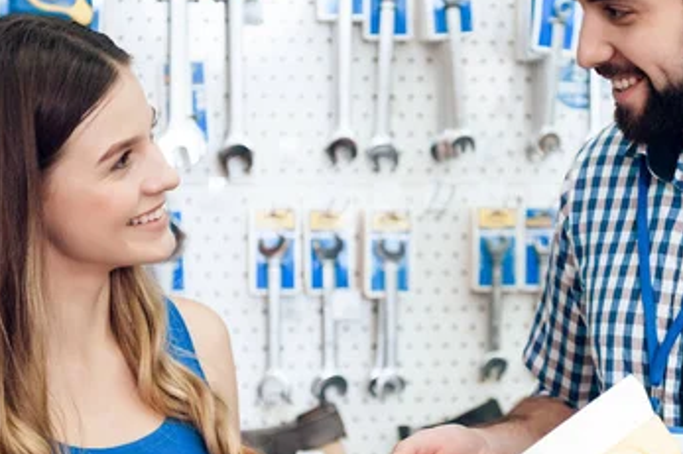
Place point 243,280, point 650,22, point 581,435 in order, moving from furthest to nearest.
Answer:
point 243,280 > point 650,22 > point 581,435

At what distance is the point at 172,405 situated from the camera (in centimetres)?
174

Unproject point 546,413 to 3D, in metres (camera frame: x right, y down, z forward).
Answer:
(0.33, 0.30, 1.91)

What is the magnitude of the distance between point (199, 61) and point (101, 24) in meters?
0.22

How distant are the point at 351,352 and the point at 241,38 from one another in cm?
74

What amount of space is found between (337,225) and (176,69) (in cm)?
48

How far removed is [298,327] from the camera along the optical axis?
2.69 metres

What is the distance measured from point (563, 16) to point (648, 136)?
1048mm

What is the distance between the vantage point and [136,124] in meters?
1.70

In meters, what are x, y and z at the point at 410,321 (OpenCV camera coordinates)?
(0.16, 0.22, 2.73)

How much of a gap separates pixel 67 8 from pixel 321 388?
959 millimetres

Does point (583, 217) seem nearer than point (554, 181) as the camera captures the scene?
Yes

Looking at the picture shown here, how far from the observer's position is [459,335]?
8.99ft

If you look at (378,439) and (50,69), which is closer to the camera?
(50,69)

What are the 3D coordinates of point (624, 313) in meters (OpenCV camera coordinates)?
(0.41, 0.13, 1.71)

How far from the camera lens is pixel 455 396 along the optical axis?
2.74 metres

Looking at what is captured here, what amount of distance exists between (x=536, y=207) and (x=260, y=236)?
0.64 meters

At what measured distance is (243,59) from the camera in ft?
8.70

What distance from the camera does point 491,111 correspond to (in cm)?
275

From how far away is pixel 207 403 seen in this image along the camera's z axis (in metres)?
1.77

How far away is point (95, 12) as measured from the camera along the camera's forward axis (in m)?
2.44

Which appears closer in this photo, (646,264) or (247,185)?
(646,264)

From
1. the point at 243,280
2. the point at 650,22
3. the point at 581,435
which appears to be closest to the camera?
the point at 581,435
